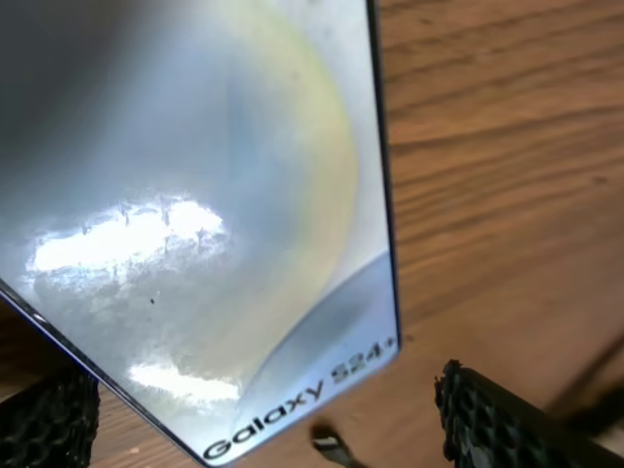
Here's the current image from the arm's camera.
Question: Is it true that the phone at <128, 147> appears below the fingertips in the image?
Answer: no

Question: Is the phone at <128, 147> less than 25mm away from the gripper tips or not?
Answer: no

